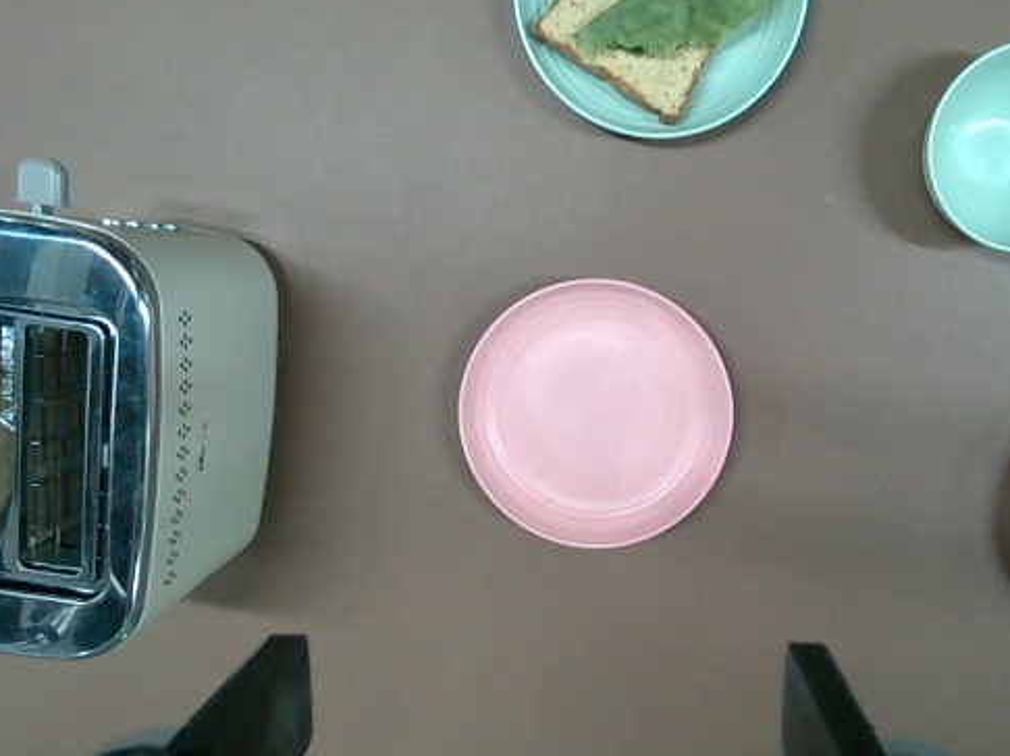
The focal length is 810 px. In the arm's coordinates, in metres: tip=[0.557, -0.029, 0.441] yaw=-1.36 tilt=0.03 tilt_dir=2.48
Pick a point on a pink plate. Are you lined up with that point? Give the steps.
Pink plate: at (595, 399)
Spot straight below the gripper: (600, 401)
Gap right in the image ≈ -0.004 m
Gap up in the image ≈ 0.001 m
Image right, in the arm's axes = (cos(yaw), sin(yaw)) = (cos(-1.36), sin(-1.36)) = (0.209, -0.978)
Image up, in the arm's axes = (-sin(yaw), cos(yaw)) = (0.978, 0.209)
Move = gap right · image right + gap up · image up = -0.004 · (0.209, -0.978) + 0.001 · (0.978, 0.209) = (0.000, 0.004) m
Target = tip + move = (0.557, -0.029) + (0.000, 0.004) = (0.557, -0.025) m
Distance to move = √(0.000² + 0.004²) = 0.004 m
Lined up (within 0.02 m)? 0.004 < 0.02, so yes
